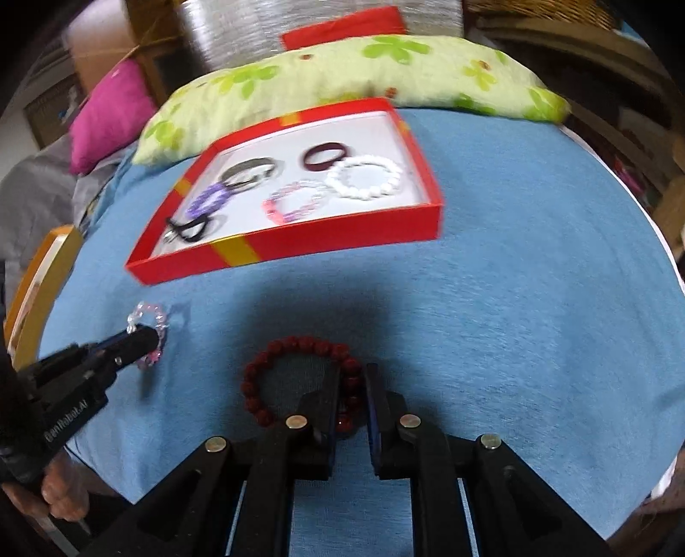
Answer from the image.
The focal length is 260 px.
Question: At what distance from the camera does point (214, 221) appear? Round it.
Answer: about 22 centimeters

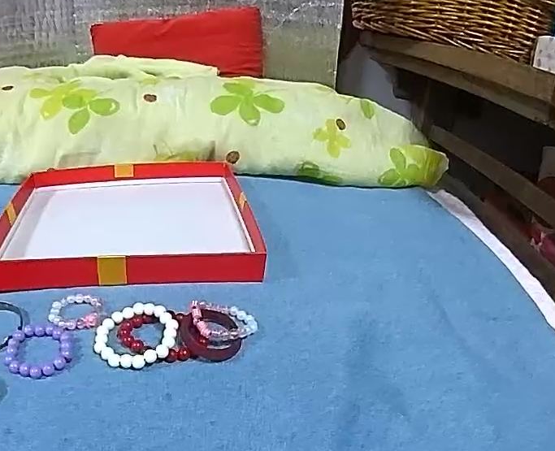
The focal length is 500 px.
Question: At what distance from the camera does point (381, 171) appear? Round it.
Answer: about 76 centimeters

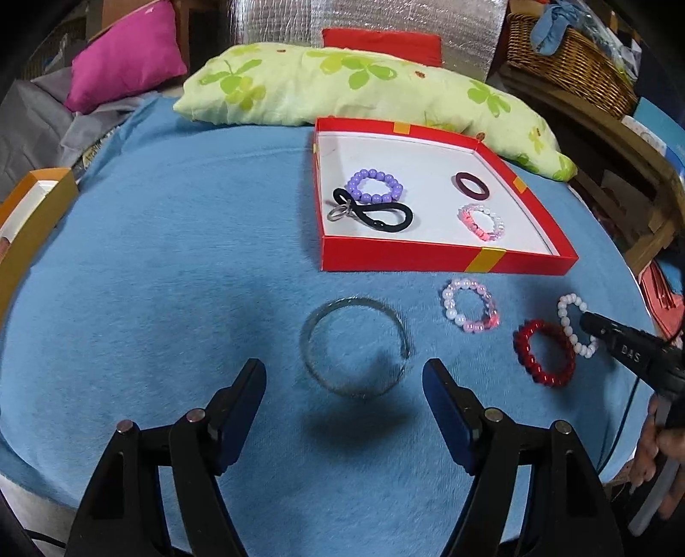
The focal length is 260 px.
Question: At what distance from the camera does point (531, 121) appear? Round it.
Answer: about 34 centimeters

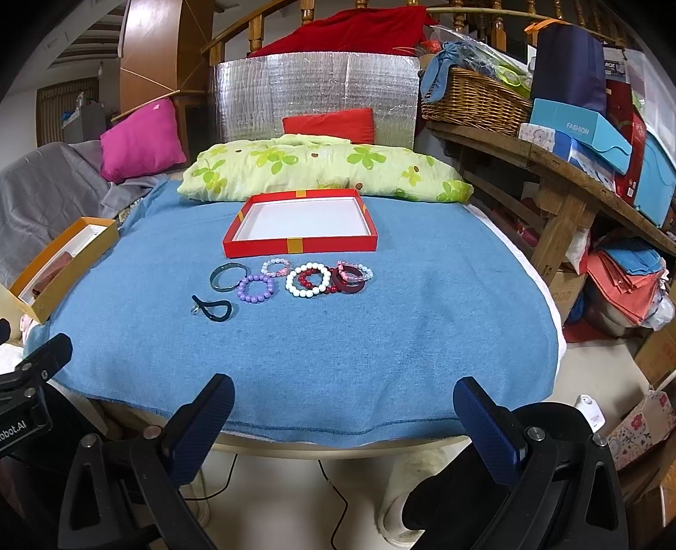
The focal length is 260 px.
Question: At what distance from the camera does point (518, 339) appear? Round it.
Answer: about 32 centimeters

